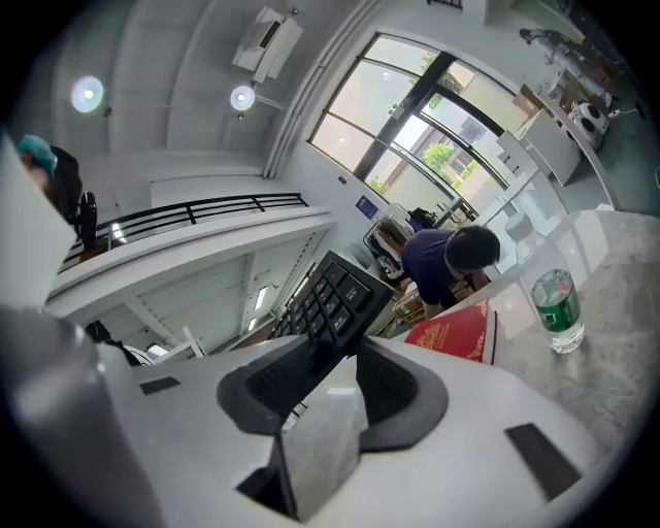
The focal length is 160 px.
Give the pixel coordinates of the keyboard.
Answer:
[335, 294]

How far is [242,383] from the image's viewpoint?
2.00 inches

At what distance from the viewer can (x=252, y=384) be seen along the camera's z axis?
0.177ft

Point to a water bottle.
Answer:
(557, 309)

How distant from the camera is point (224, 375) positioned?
48 millimetres
